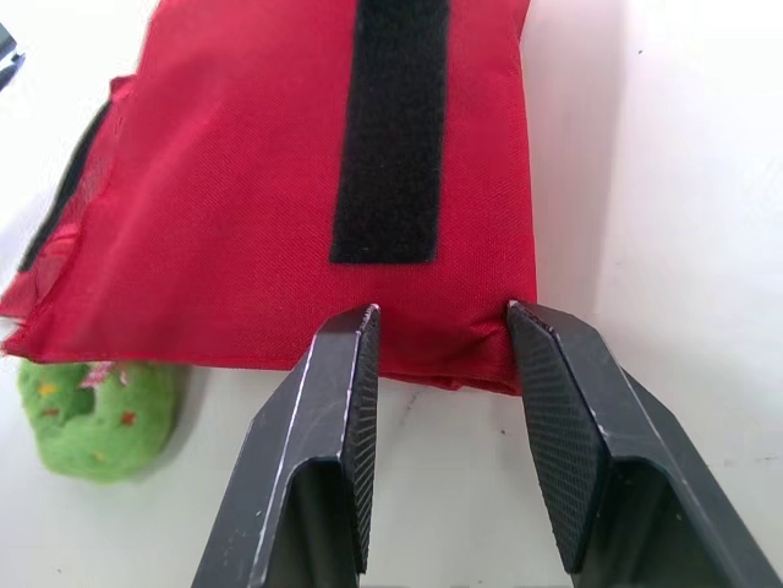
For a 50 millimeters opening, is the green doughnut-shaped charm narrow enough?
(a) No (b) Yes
b

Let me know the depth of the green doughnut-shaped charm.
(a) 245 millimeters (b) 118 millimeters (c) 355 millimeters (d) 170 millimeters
d

